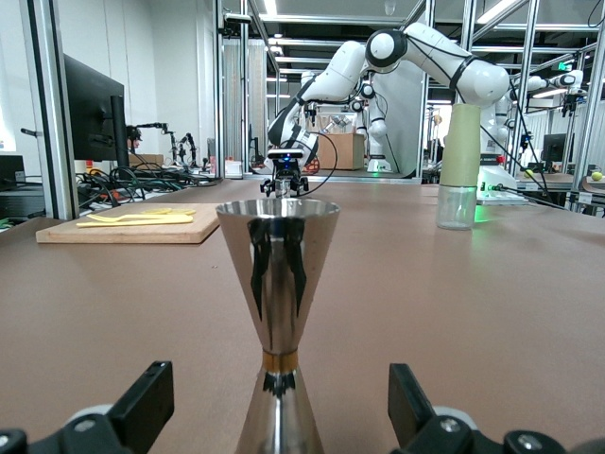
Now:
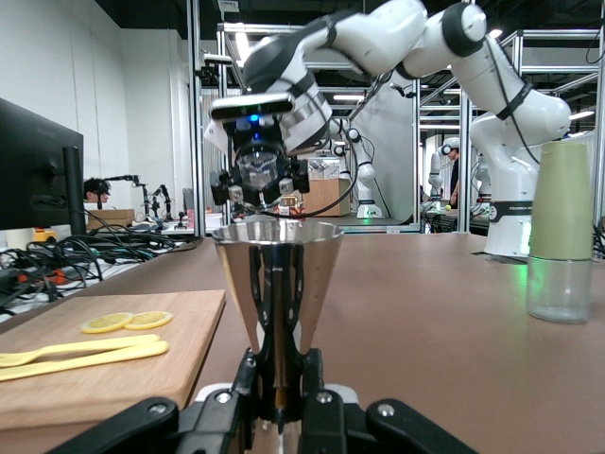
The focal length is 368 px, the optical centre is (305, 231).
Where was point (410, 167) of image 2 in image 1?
[417, 125]
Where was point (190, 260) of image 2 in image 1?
[210, 192]
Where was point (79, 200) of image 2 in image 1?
[124, 140]
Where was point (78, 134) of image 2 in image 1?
[120, 85]
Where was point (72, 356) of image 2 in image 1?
[140, 220]
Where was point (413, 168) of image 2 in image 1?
[419, 126]
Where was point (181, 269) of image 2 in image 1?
[204, 196]
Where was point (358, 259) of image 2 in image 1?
[345, 197]
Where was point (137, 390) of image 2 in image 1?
[177, 231]
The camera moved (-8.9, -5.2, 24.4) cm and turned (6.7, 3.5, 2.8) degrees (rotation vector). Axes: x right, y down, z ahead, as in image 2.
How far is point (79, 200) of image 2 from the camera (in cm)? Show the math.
In image 1: (124, 140)
Lens distortion: small
With the camera's turn undone = (124, 140) rotated by (-6.7, -3.5, -2.8) degrees = (96, 192)
Parallax in x = 96 − 79 = 17 px
Pixels from centre = 96 − 305 = -209 px
Depth = (focal length × move right − pixels from centre × move ahead) ÷ parallax = (368 × (-8.9) − (-209) × 24.4) ÷ 17 = (-3275.2 − (-5099.6)) ÷ 17 = 1824.4 ÷ 17 = 107.3 cm
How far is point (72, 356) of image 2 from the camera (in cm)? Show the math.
In image 1: (140, 220)
Lens distortion: small
With the camera's turn undone = (140, 220) rotated by (-6.7, -3.5, -2.8) degrees = (112, 272)
Parallax in y = 272 − 356 = -84 px
Pixels from centre = 272 − 231 = 41 px
Depth = (focal length × move down − pixels from centre × move ahead) ÷ parallax = (368 × (-5.2) − 41 × 24.4) ÷ (-84) = (-1913.6 − 1000.4) ÷ (-84) = -2914 ÷ (-84) = 34.7 cm
